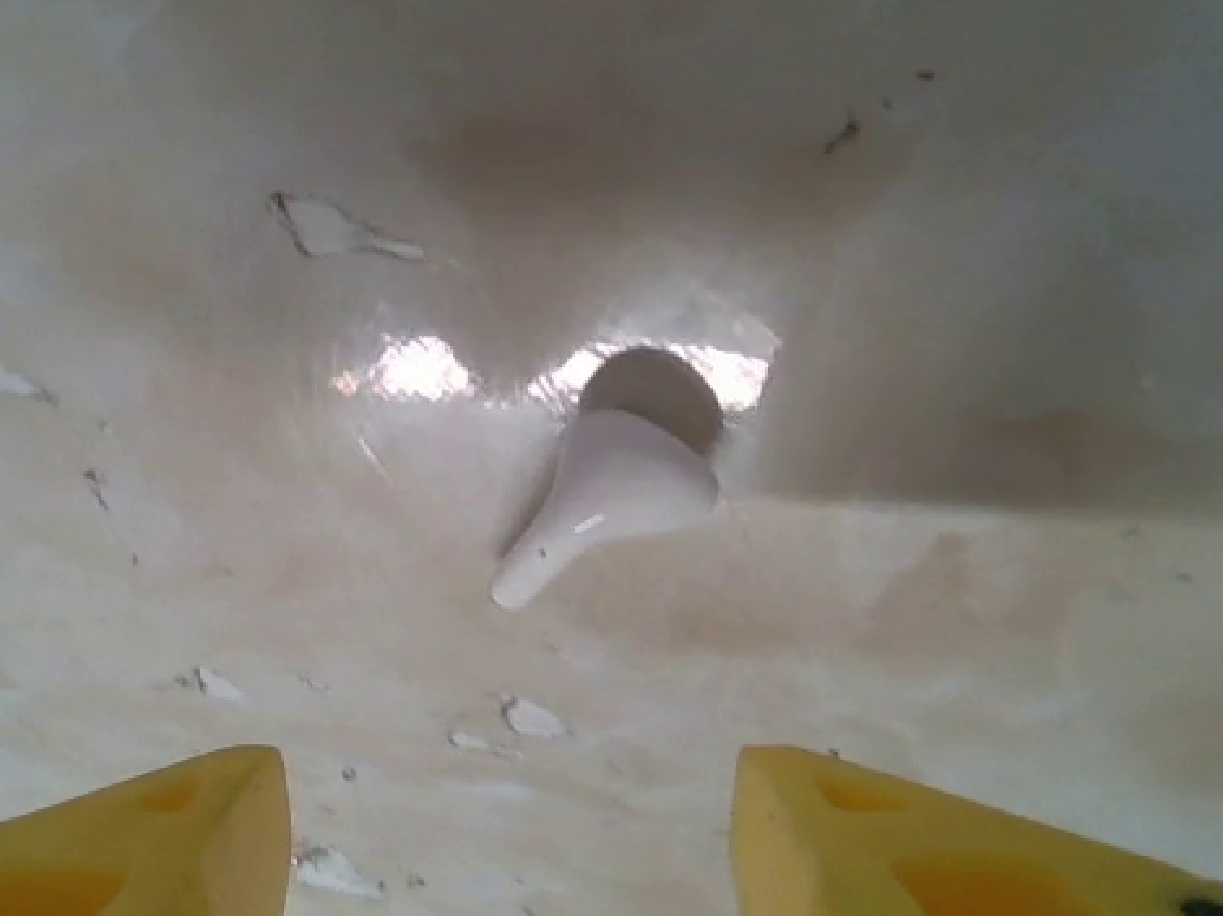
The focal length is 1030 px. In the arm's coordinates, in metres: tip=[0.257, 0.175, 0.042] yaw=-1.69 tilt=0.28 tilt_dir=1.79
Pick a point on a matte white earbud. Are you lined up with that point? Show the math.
Matte white earbud: pixel (628, 482)
Spot straight below the gripper: (586, 559)
Offset right in the image ≈ 0.005 m
Offset up in the image ≈ 0.017 m
Image right, in the arm's axes = (cos(yaw), sin(yaw)) = (cos(-1.69), sin(-1.69)) = (-0.119, -0.993)
Image up, in the arm's axes = (-sin(yaw), cos(yaw)) = (0.993, -0.119)
Move = offset right · image right + offset up · image up = 0.005 · (-0.119, -0.993) + 0.017 · (0.993, -0.119) = (0.016, -0.007) m
New position = tip + move = (0.257, 0.175) + (0.016, -0.007) = (0.273, 0.168) m
Length of the move = √(0.016² + (-0.007)²) = 0.017 m
Lined up (within 0.02 m)? 0.017 < 0.02, so yes
